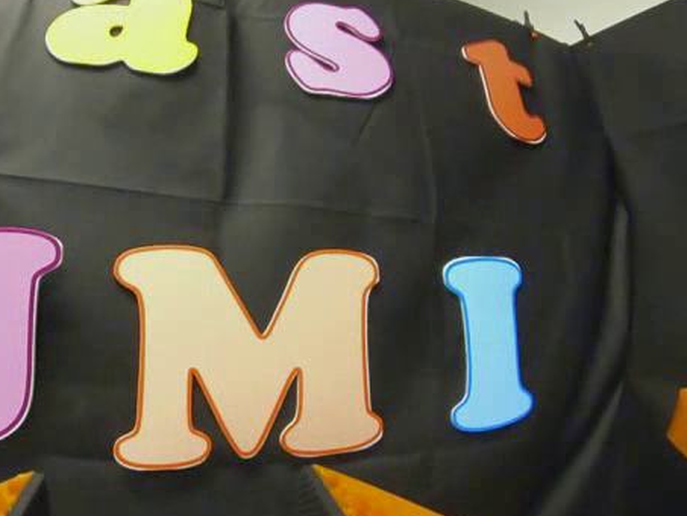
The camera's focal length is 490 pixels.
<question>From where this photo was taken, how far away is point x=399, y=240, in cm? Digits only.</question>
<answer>65.7</answer>
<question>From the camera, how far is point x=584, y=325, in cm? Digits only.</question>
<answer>73.0</answer>
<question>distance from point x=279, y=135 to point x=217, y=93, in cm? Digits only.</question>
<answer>11.3</answer>
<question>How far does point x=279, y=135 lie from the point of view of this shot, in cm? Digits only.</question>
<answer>66.7</answer>
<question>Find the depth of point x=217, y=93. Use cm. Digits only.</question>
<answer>64.0</answer>
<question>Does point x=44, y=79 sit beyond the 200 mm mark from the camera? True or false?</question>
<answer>true</answer>
